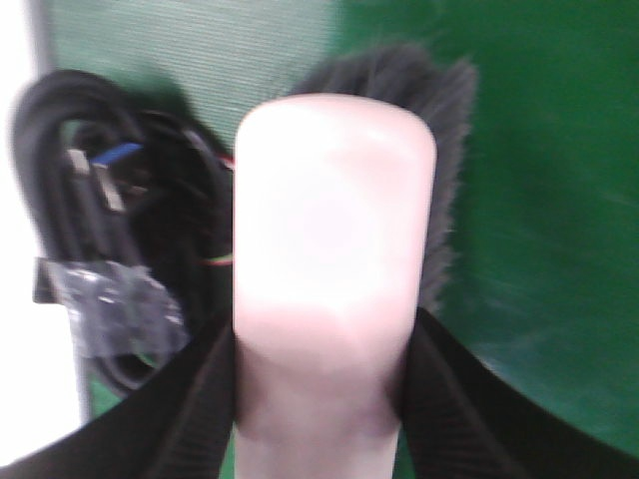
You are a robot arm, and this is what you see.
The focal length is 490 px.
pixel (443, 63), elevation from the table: 0 millimetres
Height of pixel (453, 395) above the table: 71 millimetres
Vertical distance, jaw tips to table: 40 millimetres
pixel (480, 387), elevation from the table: 70 millimetres
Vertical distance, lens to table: 138 millimetres
